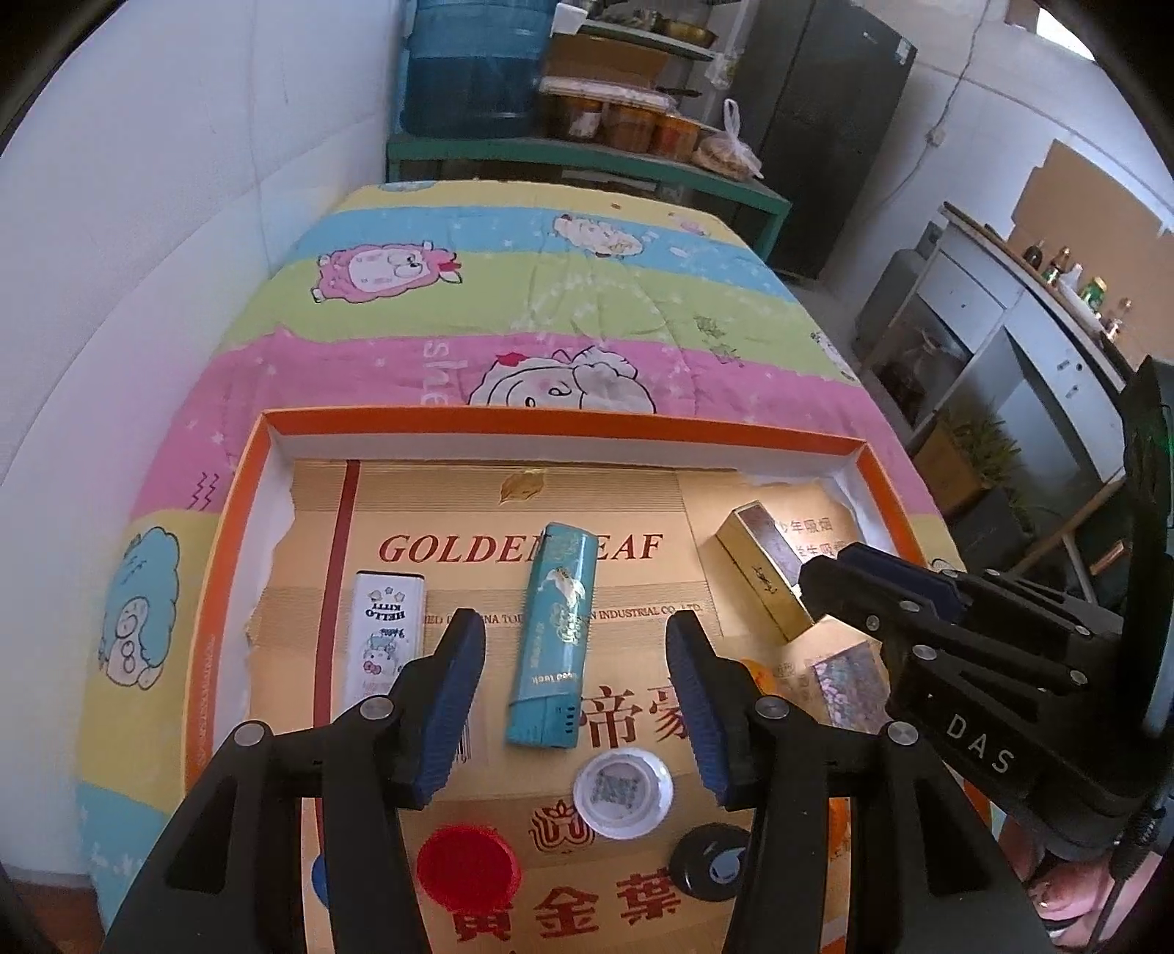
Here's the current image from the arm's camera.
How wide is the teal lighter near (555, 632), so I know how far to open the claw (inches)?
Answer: ~0.9 in
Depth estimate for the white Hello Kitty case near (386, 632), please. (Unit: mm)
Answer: ~133 mm
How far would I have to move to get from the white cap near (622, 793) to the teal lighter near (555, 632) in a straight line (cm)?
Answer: ~6.0 cm
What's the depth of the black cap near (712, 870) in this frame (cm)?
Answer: ~10.6 cm
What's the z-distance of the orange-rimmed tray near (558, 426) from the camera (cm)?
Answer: ~18.7 cm
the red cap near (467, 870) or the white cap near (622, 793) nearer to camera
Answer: the red cap
